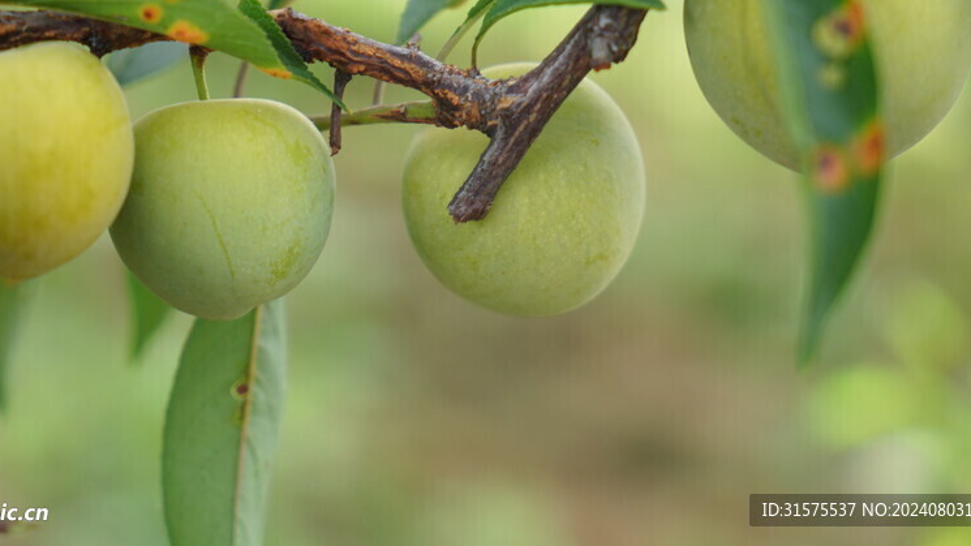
- i need the depth for the green plum at [890, 9]
a: 14 centimetres
b: 10 centimetres
c: 6 centimetres
d: 21 centimetres
- d
- What depth would a depth sensor at the camera report for the small twig at [338, 111]?
a: 26 centimetres
b: 54 centimetres
- a
- Verify: the elongated leaf at [820, 103] has smaller depth from the camera than the spot at pixel [258, 170].
a: No
b: Yes
- b
- I'm checking: the spot at pixel [932, 8] further than 40 centimetres from the camera?
a: No
b: Yes
- a
- Along the viewing direction, how far away is the spot at pixel [236, 147]?
a: 14 centimetres
b: 24 centimetres
- b
- what depth is the spot at pixel [162, 163] at
a: 24 centimetres
b: 49 centimetres
- a
